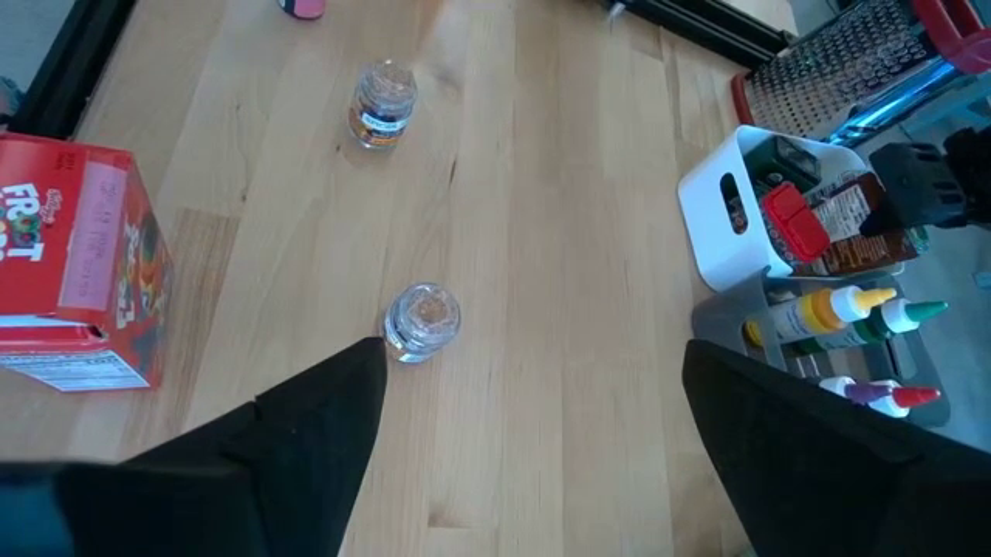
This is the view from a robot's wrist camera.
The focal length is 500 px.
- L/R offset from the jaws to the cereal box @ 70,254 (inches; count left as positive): +6.0
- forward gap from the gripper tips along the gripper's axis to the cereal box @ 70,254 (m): 0.062
